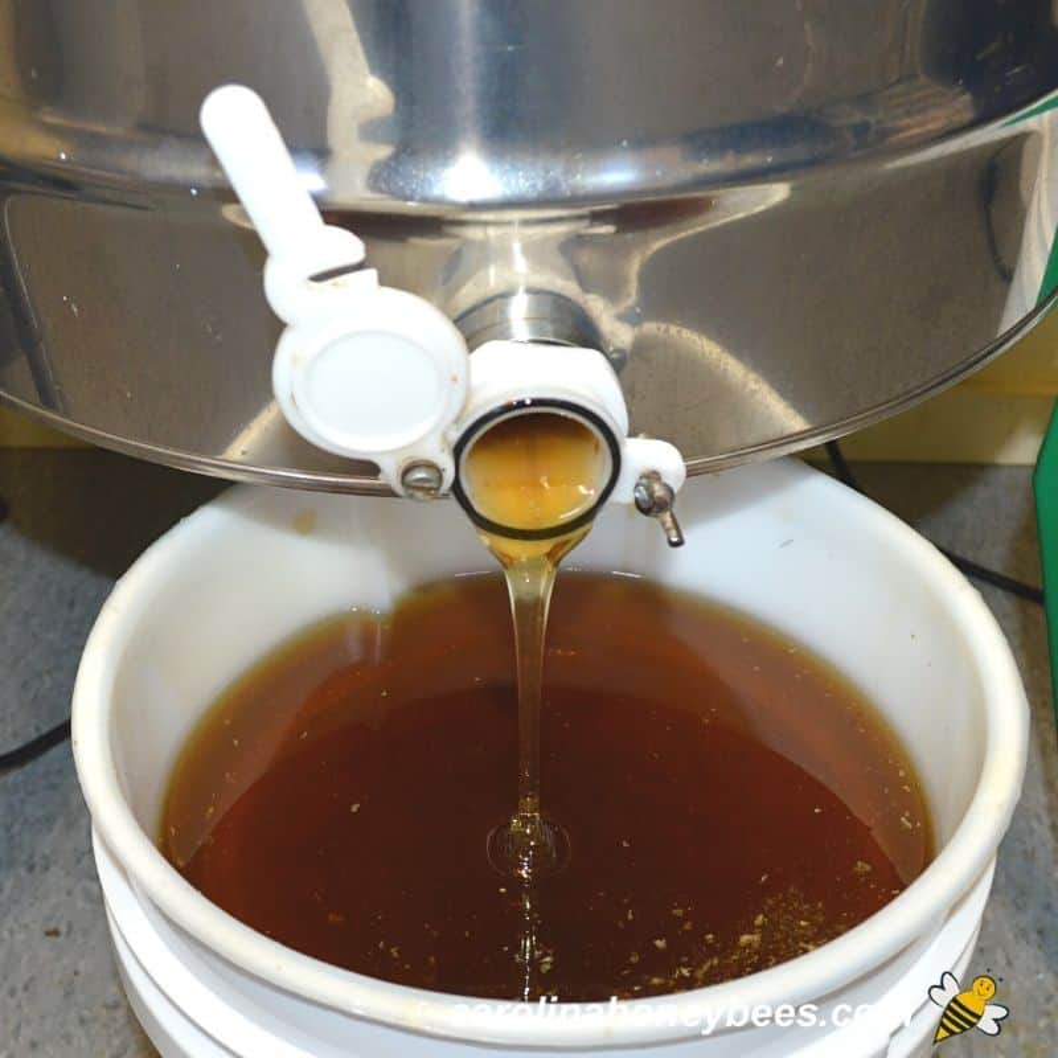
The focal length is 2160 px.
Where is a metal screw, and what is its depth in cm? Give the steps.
Pixel: (659, 505)
Edge pixels: (642, 474), (680, 546)
Apparent span = √((680 - 642)² + (546 - 474)²) = 81 px
Physical span ≈ 2.5 cm
Depth = focal length × physical span / apparent span = 2160 × 2.5 / 81 = 66.7 cm
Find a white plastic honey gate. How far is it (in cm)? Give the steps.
Pixel: (404, 343)
Edge pixels: (201, 117), (677, 541)
Apparent span = √((677 - 201)² + (541 - 117)²) = 637 px
Physical span ≈ 17.7 cm
Depth = focal length × physical span / apparent span = 2160 × 17.7 / 637 = 60.0 cm
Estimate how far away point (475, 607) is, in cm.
90.1
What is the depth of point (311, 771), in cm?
83.3
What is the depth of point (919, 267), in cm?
68.1
